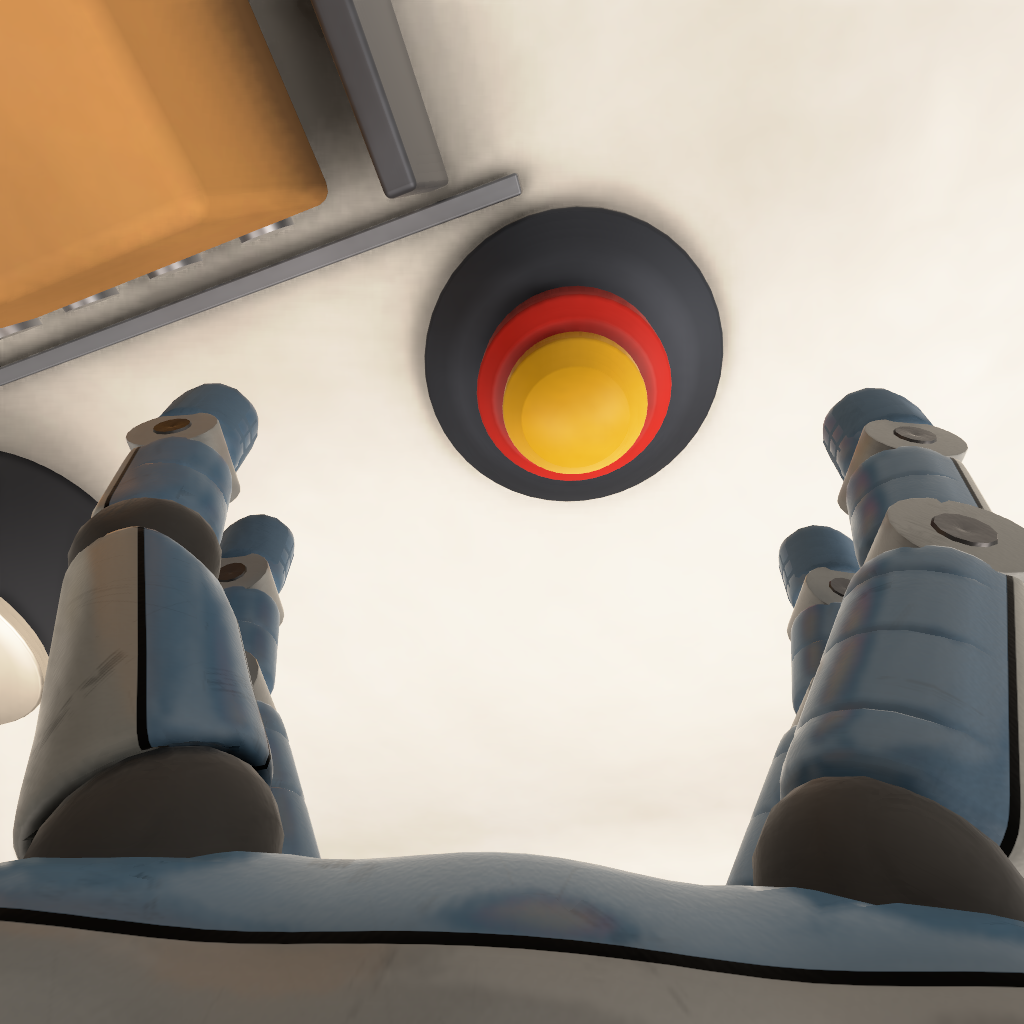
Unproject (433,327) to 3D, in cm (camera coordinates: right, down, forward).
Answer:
(-3.2, -7.4, 21.4)

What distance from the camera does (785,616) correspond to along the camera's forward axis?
0.303 m

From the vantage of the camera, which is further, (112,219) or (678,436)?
(678,436)

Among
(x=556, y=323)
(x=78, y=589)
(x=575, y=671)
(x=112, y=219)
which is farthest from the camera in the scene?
(x=575, y=671)

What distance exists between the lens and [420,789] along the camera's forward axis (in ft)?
1.386

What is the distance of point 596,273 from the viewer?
0.636 ft

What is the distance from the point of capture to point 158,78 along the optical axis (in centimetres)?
10.3

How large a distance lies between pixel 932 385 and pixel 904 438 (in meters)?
0.177

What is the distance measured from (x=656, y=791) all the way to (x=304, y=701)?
26.9 centimetres

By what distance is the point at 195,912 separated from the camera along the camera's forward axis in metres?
0.032

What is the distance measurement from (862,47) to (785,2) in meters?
0.029

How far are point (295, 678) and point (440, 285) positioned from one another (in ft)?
0.897

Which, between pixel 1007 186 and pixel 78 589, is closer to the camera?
pixel 78 589

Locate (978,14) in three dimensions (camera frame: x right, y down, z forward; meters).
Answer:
(0.145, -0.155, 0.166)

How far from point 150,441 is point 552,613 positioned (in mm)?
243

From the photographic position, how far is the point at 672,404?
0.719 feet

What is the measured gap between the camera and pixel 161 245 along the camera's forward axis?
12.5 cm

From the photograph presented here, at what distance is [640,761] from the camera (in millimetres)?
386

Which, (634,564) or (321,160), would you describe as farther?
(634,564)

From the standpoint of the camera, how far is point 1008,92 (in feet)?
0.576

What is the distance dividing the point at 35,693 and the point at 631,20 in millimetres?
373

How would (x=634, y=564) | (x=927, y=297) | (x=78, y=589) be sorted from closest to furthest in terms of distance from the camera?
(x=78, y=589), (x=927, y=297), (x=634, y=564)

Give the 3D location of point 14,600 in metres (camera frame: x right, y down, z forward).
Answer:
(-0.223, 0.040, 0.238)
